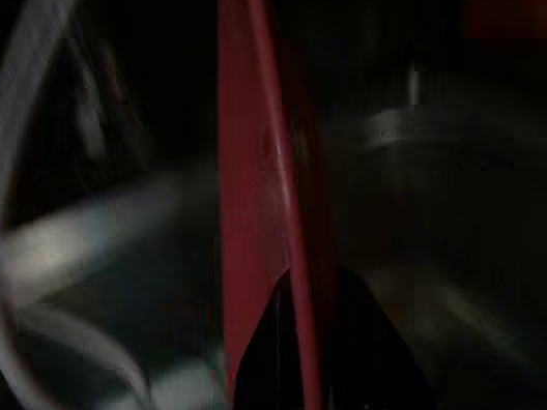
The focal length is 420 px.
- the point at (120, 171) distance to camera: 35.7 cm
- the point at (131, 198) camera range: 34.6 cm
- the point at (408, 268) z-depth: 42.0 cm
